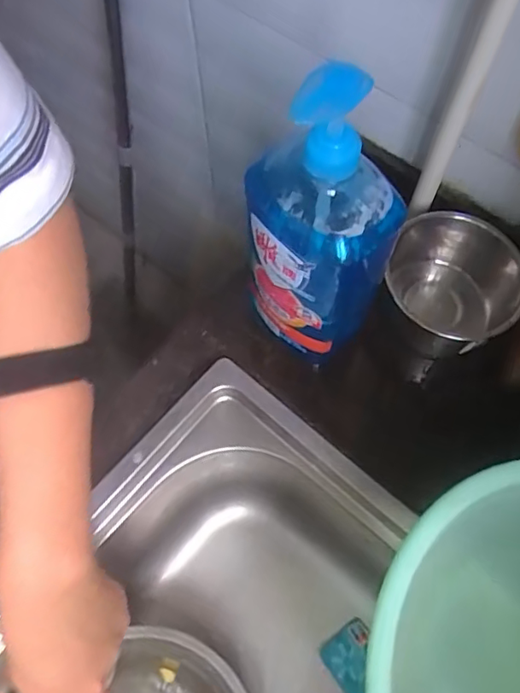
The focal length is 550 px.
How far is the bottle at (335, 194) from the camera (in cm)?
41.5
